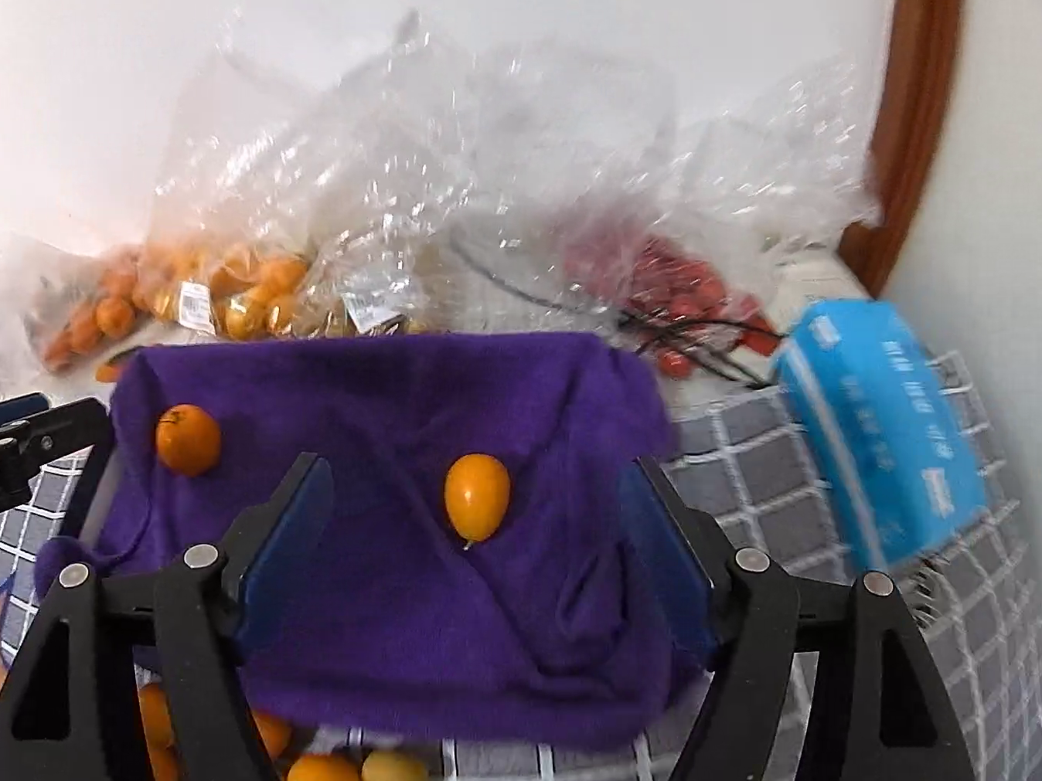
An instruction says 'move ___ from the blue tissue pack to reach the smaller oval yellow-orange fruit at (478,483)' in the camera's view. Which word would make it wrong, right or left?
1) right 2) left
1) right
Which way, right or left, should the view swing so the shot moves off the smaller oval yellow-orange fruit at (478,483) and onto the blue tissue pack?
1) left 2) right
2) right
